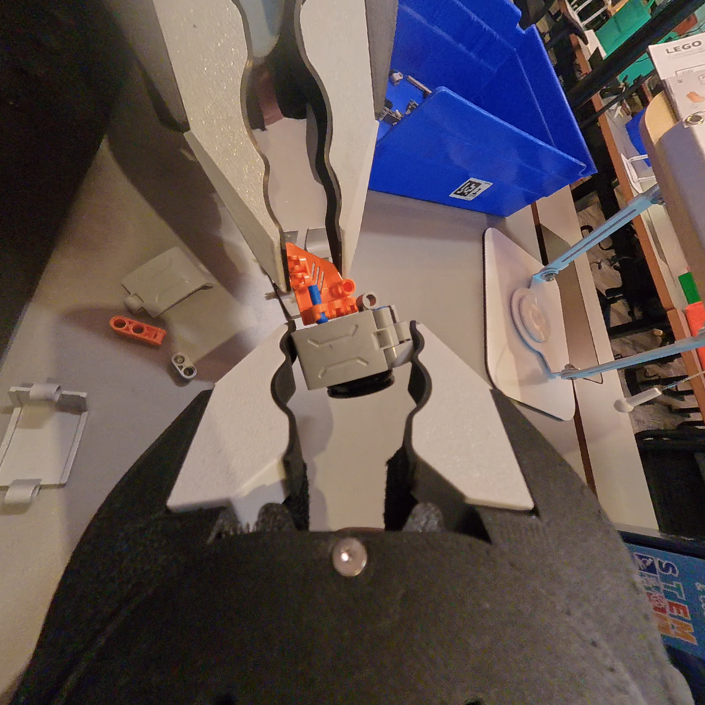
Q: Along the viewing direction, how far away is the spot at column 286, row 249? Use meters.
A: The spot at column 286, row 249 has a depth from the camera of 0.124 m.
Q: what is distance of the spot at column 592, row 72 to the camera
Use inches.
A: The z-distance from the camera to the spot at column 592, row 72 is 28.7 in.
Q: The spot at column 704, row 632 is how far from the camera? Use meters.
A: The spot at column 704, row 632 lies at roughly 0.194 m from the camera.
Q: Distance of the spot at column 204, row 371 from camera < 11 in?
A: yes
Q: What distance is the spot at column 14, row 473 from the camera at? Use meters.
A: The range from the camera to the spot at column 14, row 473 is 0.120 m.
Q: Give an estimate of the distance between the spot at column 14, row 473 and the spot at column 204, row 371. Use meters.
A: Going straight from the spot at column 14, row 473 to the spot at column 204, row 371 covers 0.082 m.
